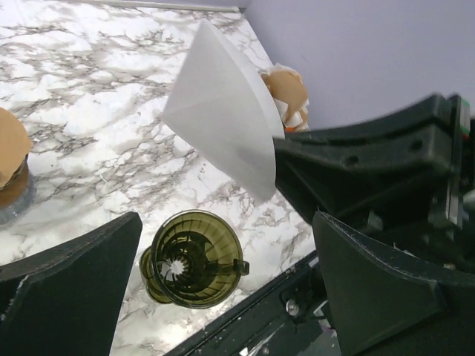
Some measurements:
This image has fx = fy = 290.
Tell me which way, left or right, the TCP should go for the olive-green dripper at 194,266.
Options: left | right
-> left
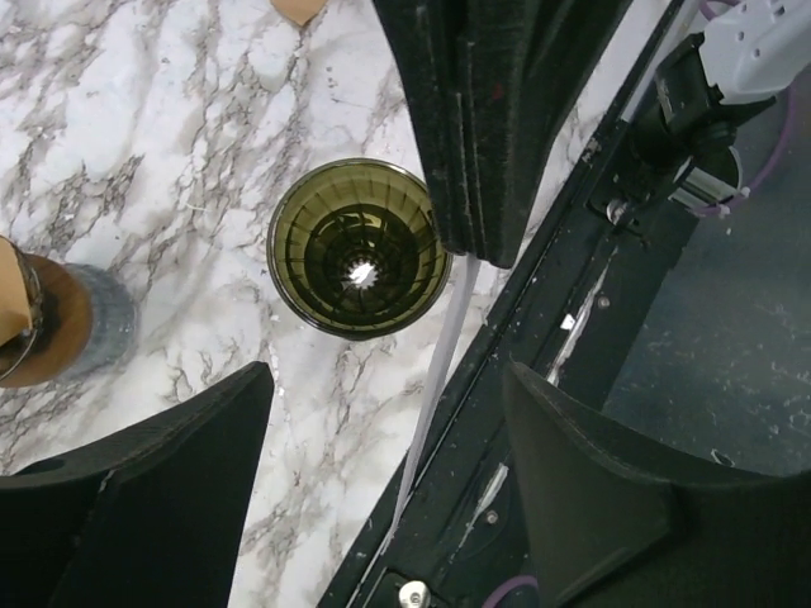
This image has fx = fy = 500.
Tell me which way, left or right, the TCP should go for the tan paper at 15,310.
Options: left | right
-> left
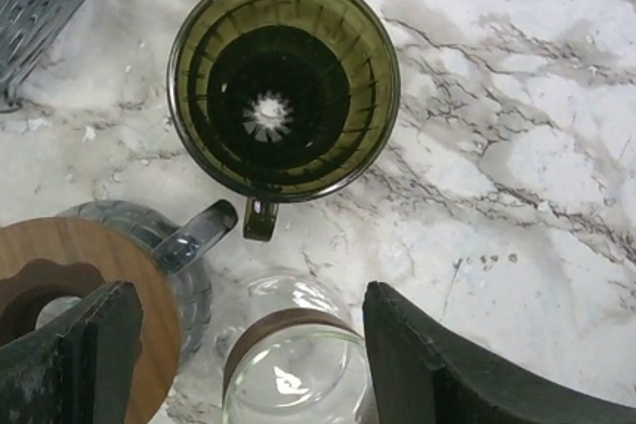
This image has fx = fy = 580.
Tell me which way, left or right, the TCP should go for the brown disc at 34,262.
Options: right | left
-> left
